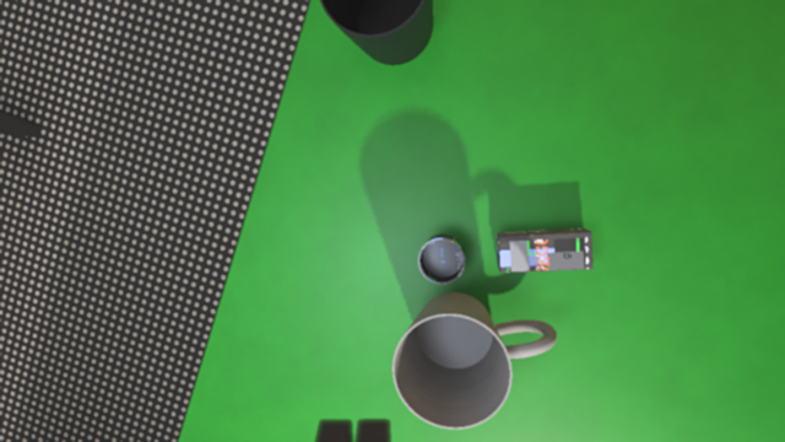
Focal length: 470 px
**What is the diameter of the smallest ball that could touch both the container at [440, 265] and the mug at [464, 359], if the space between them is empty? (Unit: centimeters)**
Approximately 1.2 centimeters

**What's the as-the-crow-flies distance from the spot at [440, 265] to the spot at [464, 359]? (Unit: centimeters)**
Approximately 8.9 centimeters

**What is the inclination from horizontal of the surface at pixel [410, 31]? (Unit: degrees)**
Approximately 88°

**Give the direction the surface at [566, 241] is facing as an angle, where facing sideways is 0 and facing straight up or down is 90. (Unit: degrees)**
Approximately 90°

